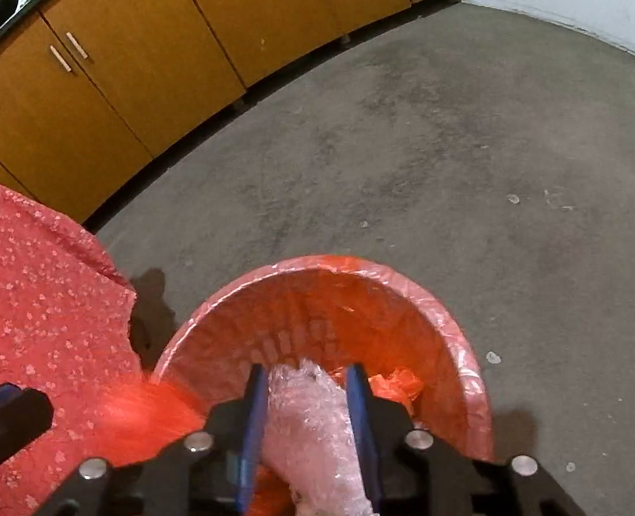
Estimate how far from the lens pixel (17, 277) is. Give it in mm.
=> 317 mm
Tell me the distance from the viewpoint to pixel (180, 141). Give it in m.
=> 1.108 m
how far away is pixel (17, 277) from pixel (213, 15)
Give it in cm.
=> 93.1 cm
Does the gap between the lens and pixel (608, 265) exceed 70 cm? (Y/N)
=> N
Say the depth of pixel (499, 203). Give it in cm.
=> 58.6 cm
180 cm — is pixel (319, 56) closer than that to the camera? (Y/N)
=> Y
